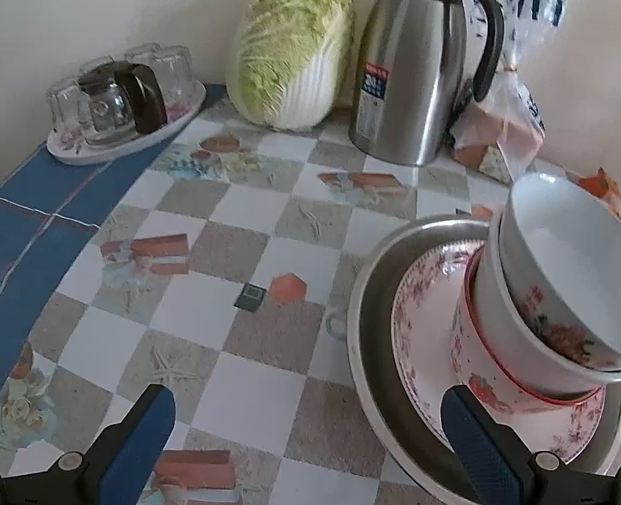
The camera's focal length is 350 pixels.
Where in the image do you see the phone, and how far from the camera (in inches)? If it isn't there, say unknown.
unknown
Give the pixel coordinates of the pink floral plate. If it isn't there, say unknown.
column 427, row 322
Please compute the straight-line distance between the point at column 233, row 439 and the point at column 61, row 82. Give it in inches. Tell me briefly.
I get 22.6 inches.
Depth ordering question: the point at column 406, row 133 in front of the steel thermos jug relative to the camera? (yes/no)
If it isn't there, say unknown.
No
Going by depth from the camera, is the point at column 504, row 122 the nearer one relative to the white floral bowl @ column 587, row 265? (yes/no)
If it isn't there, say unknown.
No
